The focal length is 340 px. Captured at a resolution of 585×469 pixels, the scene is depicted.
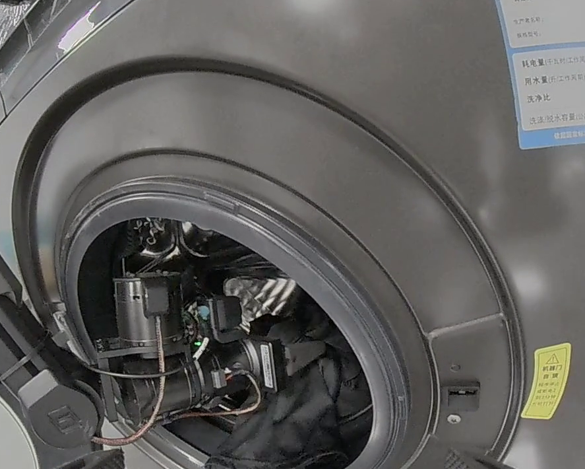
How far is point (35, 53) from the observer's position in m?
0.177

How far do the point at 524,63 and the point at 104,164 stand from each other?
228 millimetres

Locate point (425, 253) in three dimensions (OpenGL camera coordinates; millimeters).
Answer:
(62, -8, -155)

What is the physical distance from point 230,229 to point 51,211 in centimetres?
17.6

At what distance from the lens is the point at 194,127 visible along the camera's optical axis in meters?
0.172

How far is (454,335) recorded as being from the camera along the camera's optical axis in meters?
0.167

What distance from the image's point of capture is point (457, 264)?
15.1cm

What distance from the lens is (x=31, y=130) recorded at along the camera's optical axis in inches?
8.19

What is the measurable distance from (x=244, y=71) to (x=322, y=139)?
0.046 m

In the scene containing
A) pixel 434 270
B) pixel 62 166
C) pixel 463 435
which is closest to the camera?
pixel 434 270

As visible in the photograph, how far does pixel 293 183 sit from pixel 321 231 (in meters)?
0.028

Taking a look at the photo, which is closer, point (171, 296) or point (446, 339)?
point (446, 339)

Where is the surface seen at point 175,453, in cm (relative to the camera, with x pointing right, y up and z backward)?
(-14.3, -26.6, -35.5)

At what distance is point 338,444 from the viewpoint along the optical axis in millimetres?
293

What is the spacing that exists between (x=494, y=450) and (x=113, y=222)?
296 millimetres

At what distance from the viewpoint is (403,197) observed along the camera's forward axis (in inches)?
5.84

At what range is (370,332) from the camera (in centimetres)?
18.4

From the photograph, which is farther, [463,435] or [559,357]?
[463,435]

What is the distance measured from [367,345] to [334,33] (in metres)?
0.156

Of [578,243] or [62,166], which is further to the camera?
[62,166]

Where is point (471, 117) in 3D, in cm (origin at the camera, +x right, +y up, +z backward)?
(6.8, 4.6, -12.3)

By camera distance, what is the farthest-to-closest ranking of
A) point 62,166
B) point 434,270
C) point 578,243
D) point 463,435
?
1. point 62,166
2. point 463,435
3. point 434,270
4. point 578,243

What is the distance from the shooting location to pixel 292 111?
0.150 meters
